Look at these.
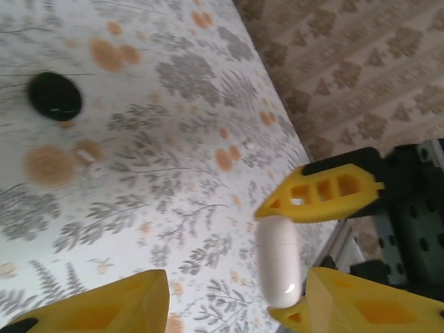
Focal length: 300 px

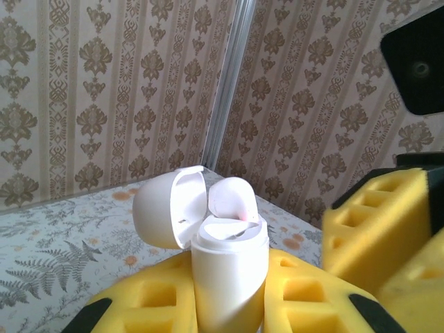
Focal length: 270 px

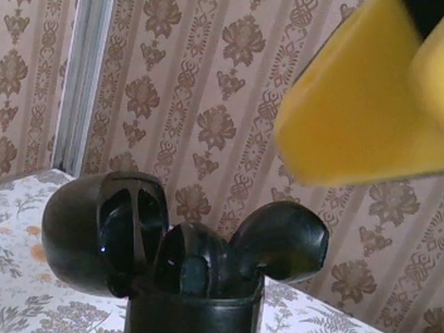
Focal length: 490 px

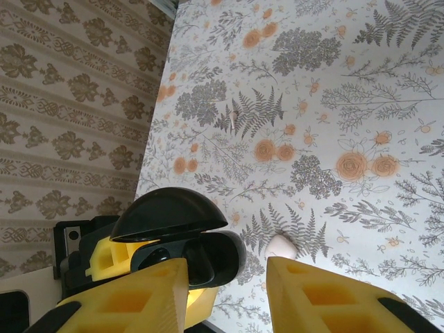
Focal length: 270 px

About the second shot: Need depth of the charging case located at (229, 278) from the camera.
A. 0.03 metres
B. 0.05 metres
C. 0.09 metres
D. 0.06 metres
D
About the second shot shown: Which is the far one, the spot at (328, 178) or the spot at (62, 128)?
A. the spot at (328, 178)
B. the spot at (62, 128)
A
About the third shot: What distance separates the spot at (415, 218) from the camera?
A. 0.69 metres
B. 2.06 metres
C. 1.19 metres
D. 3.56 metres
A
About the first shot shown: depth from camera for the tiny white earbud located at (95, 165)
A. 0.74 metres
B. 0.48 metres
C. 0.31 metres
C
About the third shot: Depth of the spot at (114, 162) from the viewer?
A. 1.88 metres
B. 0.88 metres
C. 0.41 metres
B
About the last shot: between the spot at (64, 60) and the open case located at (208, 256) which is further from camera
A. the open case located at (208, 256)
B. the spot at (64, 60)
B
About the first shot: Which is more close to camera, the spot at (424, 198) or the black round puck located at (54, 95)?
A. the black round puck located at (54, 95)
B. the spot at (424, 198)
B
